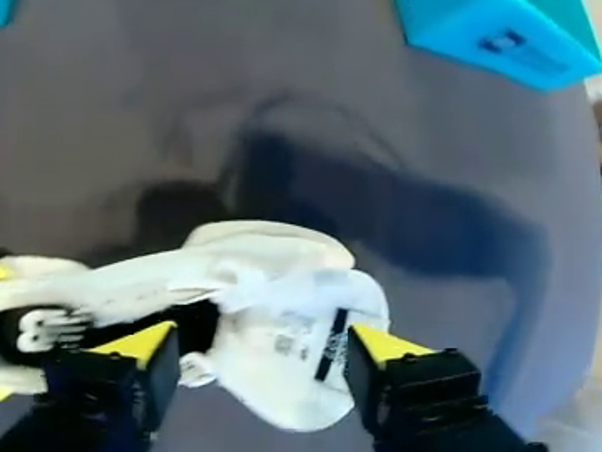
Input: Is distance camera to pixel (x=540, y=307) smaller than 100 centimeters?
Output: Yes
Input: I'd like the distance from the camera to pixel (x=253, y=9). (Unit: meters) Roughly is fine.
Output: 0.28
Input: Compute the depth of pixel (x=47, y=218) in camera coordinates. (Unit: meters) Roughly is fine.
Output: 0.21
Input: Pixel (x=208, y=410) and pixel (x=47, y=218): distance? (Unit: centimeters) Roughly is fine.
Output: 21
